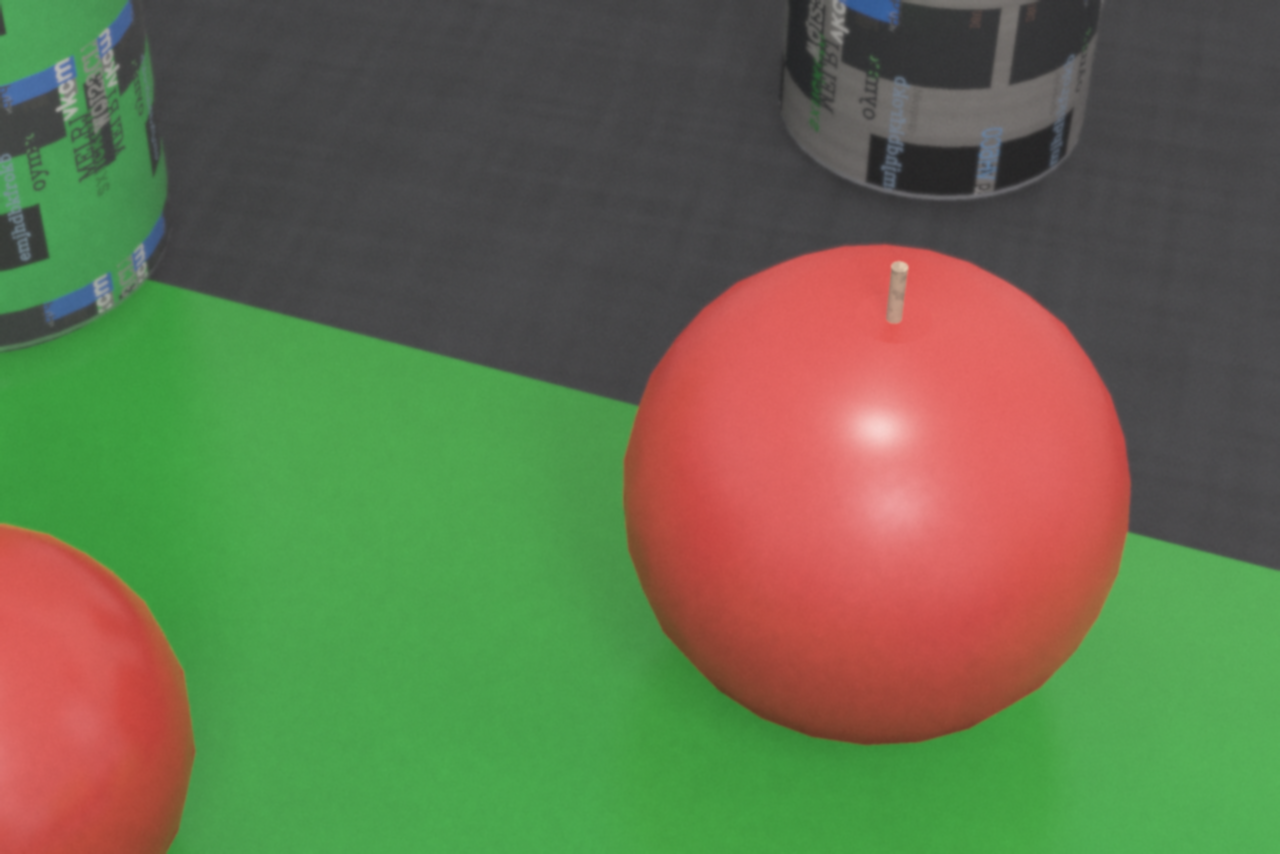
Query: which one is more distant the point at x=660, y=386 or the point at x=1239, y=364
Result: point at x=1239, y=364
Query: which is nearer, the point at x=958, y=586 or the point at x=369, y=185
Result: point at x=958, y=586
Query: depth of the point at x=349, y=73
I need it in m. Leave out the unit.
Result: 0.553
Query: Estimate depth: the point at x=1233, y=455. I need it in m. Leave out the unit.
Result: 0.468
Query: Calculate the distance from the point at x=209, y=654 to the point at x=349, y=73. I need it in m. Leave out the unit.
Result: 0.173
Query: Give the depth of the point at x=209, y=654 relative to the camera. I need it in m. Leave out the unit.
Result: 0.427
